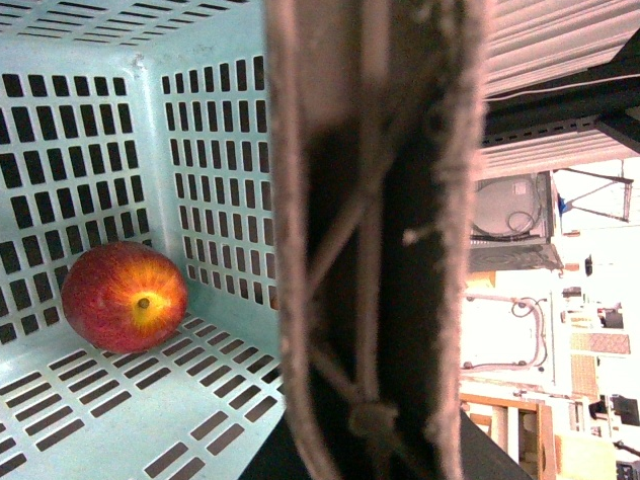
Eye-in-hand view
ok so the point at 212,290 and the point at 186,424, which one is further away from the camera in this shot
The point at 212,290
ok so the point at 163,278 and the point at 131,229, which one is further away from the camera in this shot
The point at 131,229
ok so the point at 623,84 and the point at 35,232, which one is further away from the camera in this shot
The point at 623,84
